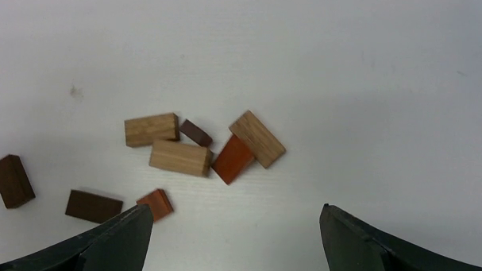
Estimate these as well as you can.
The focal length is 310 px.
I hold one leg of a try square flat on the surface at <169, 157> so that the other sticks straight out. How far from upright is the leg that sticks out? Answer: 0°
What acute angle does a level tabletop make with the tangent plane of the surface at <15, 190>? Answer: 2°
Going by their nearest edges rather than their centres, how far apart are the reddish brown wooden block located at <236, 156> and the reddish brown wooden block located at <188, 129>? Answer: 1.7 centimeters
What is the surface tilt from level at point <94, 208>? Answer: 2°
